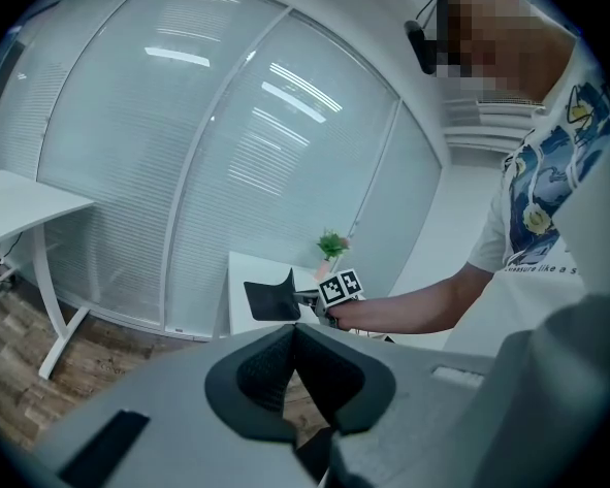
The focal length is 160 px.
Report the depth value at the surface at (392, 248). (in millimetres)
1496 millimetres
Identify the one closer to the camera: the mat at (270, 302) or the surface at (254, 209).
the mat at (270, 302)
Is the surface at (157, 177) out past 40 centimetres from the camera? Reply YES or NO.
YES
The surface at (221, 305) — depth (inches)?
34.4 inches
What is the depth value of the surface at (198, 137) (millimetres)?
566 millimetres
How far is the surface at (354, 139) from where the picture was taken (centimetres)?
95.3 centimetres
